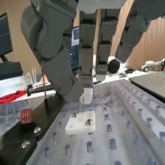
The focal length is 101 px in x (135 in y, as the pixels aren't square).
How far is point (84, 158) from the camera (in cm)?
9.4
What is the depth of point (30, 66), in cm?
279.0
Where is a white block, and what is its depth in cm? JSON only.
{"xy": [79, 127], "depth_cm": 12.7}
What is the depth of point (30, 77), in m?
1.144
